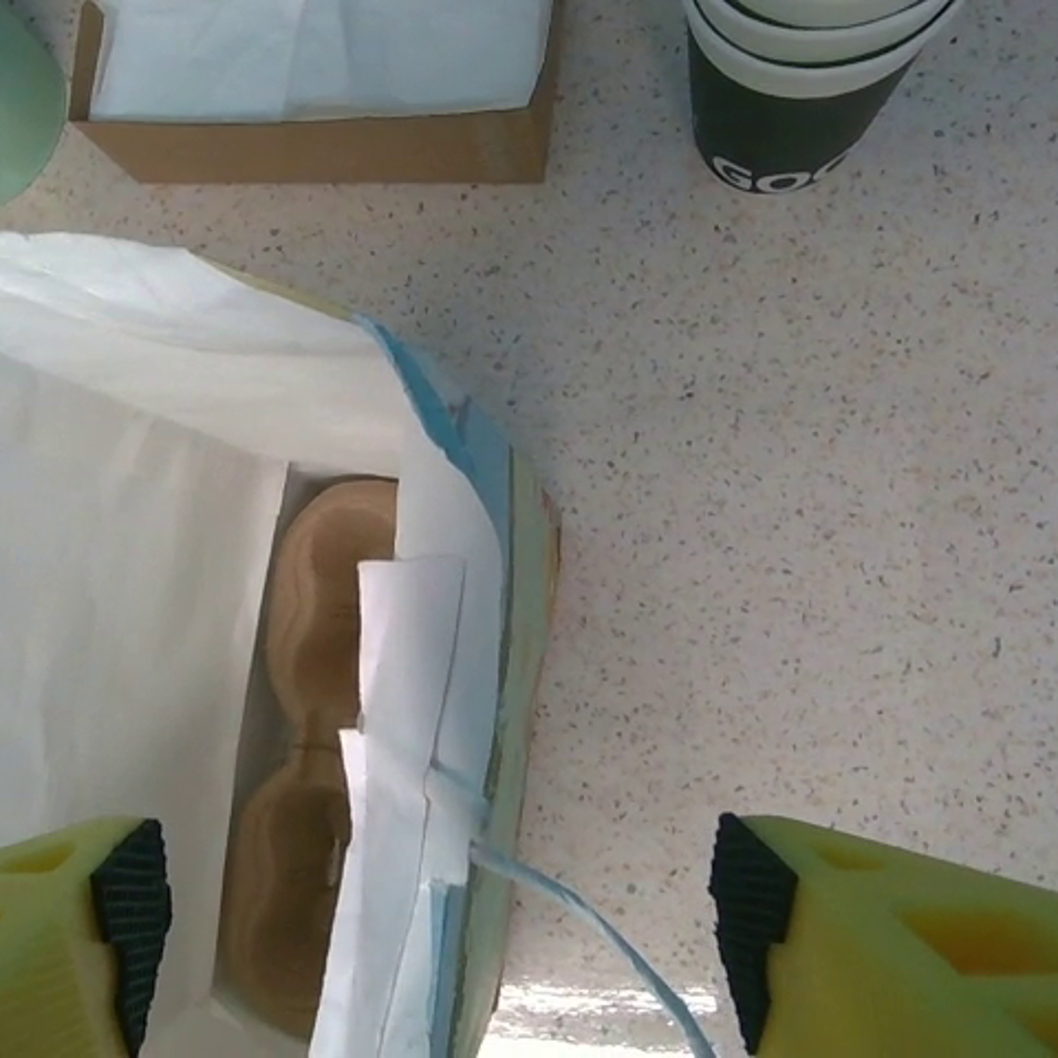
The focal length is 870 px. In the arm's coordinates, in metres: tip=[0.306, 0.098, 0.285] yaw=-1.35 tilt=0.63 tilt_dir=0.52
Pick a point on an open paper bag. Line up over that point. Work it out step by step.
Open paper bag: at (49, 554)
Going straight down, the gripper lands at: (494, 795)
Gap right in the picture ≈ -0.130 m
Gap up in the picture ≈ 0.050 m
Picture right, in the arm's axes = (cos(yaw), sin(yaw)) = (cos(-1.35), sin(-1.35)) = (0.219, -0.976)
Picture up, in the arm's axes = (-sin(yaw), cos(yaw)) = (0.976, 0.219)
Move = gap right × picture right + gap up × picture up = -0.130 × (0.219, -0.976) + 0.050 × (0.976, 0.219) = (0.020, 0.138) m
Goal = tip + move = (0.306, 0.098) + (0.020, 0.138) = (0.326, 0.236) m
Length of the move = √(0.020² + 0.138²) = 0.139 m
Lined up before the move (within 0.02 m)? 0.139 ≥ 0.02, so no
